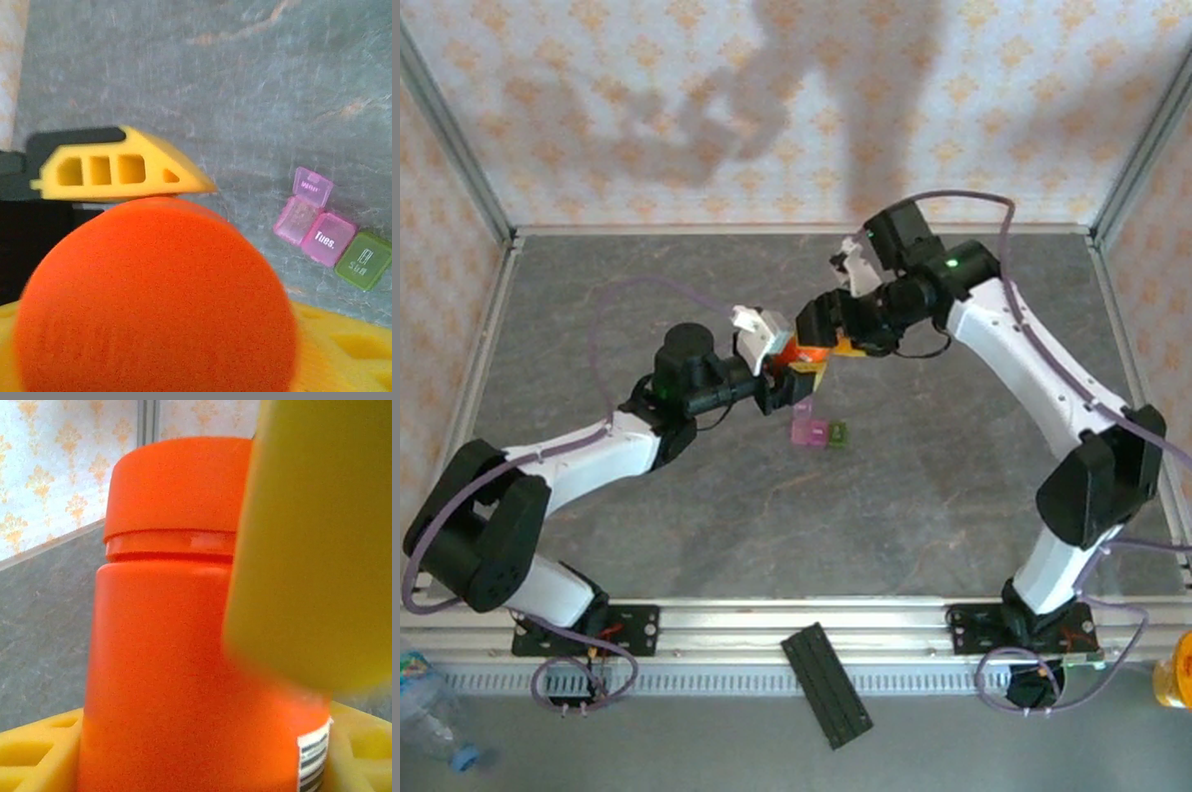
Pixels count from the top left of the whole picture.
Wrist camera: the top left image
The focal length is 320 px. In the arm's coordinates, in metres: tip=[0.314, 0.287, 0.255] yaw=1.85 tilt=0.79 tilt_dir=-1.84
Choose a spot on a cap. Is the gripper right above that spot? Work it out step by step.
Cap: pixel (155, 294)
Where the gripper would land: (331, 222)
Error right in the image ~ 0.020 m, after correcting for the viewing angle (in raw pixels, the point is left of the landing spot)
Error up in the image ~ 0.018 m, after correcting for the viewing angle (in raw pixels, the point is below the landing spot)
Image right, in the arm's axes = (cos(yaw), sin(yaw)) = (cos(1.85), sin(1.85)) = (-0.276, 0.961)
Image up, in the arm's axes = (-sin(yaw), cos(yaw)) = (-0.961, -0.276)
Move = error right * image right + error up * image up = 0.020 * (-0.276, 0.961) + 0.018 * (-0.961, -0.276) = (-0.023, 0.014) m
Target = tip + move = (0.314, 0.287) + (-0.023, 0.014) = (0.291, 0.301) m
Length of the move = sqrt((-0.023)**2 + 0.014**2) = 0.027 m
Lined up (within 0.02 m)? 0.027 >= 0.02, so no
